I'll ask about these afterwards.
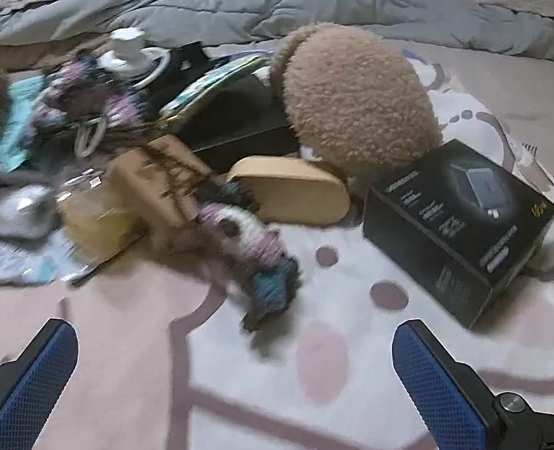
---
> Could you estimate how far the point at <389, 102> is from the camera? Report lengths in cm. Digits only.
23.0
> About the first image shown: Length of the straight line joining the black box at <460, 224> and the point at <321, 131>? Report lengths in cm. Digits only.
10.6
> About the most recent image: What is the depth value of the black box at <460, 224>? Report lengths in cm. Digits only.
19.5
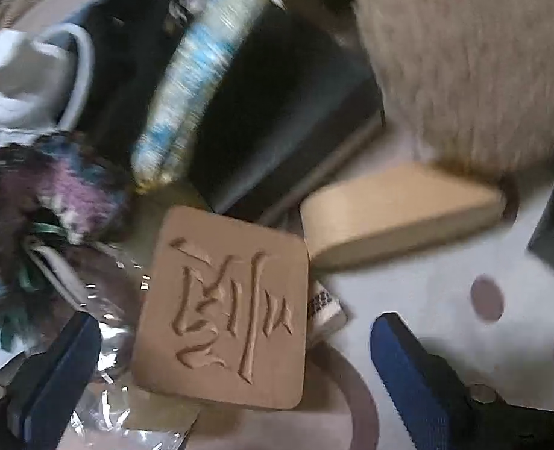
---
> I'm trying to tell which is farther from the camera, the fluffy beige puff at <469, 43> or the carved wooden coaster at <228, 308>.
carved wooden coaster
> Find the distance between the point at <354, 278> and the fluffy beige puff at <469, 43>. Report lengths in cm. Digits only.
10.7
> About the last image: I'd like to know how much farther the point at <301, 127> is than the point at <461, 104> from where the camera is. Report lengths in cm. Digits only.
5.0
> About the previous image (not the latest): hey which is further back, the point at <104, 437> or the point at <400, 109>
point at <400, 109>
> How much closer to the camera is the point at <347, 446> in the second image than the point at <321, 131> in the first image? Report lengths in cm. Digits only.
10.4
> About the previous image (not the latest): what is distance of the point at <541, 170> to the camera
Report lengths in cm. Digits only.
27.3
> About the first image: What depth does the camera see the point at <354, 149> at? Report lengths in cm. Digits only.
23.8
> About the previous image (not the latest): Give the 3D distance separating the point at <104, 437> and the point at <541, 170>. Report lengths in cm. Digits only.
38.0
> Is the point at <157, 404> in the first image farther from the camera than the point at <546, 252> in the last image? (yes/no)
yes
